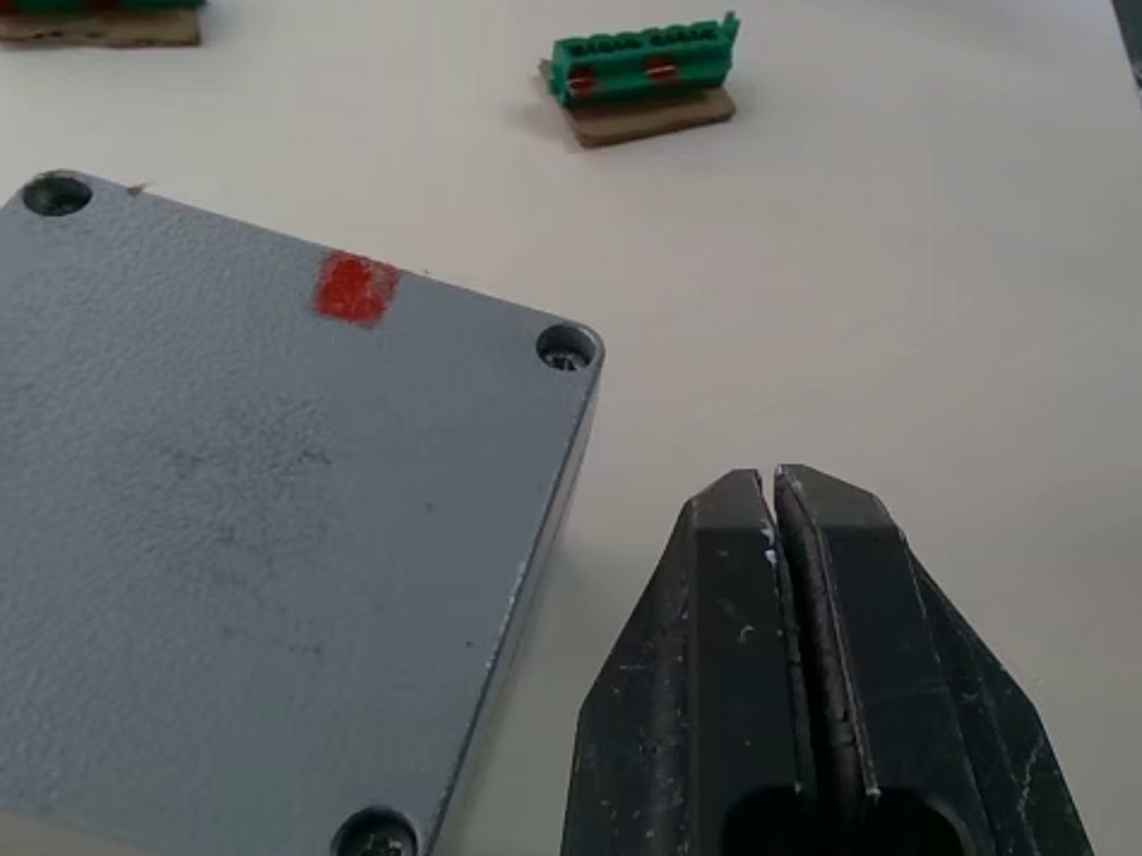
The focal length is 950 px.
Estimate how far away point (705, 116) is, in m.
0.240
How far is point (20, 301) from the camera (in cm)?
10.7
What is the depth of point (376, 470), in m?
0.106
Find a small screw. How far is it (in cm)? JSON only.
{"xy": [376, 845], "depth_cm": 8.7}
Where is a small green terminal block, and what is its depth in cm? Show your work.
Pixel: (674, 58)
Endpoints: (548, 78), (731, 49)
Size in pixels = √((731 − 548)² + (78 − 49)²) = 185 px
Actual size ≈ 4.6 cm
Distance = focal length × actual size / size in pixels = 950 × 4.6 / 185 = 23.6 cm
